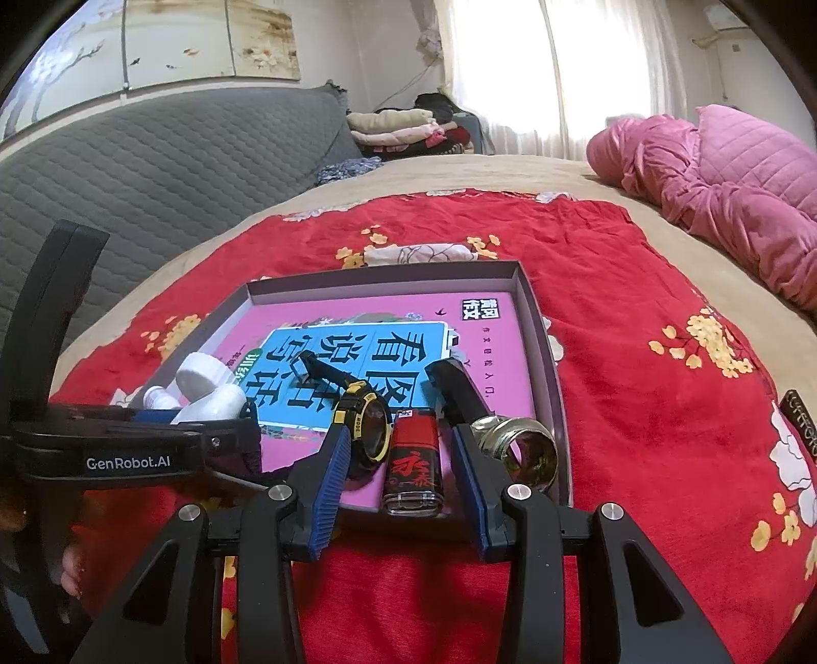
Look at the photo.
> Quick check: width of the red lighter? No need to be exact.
2 cm
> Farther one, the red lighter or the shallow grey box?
The shallow grey box
